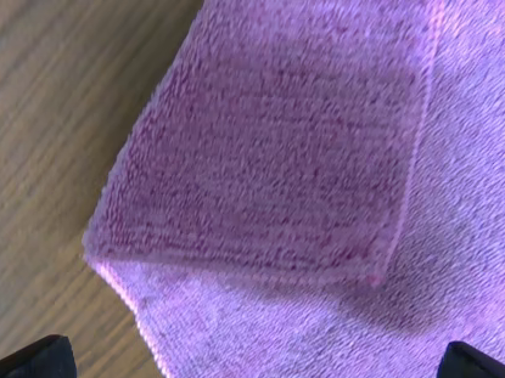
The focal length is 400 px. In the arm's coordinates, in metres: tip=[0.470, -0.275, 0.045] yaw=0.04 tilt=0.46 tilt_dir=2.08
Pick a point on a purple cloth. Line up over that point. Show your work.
Purple cloth: at (302, 359)
Where the gripper would land: (277, 310)
Offset right in the picture ≈ 0.009 m
Offset up in the picture ≈ -0.016 m
Picture right, in the arm's axes = (cos(yaw), sin(yaw)) = (cos(0.04), sin(0.04)) = (0.999, 0.040)
Picture up, in the arm's axes = (-sin(yaw), cos(yaw)) = (-0.040, 0.999)
Move = offset right × picture right + offset up × picture up = 0.009 × (0.999, 0.040) + (-0.016) × (-0.040, 0.999) = (0.010, -0.016) m
New position = tip + move = (0.470, -0.275) + (0.010, -0.016) = (0.480, -0.291) m
Length of the move = √(0.010² + (-0.016)²) = 0.019 m
Lined up already (within 0.02 m)? 0.019 < 0.02, so yes
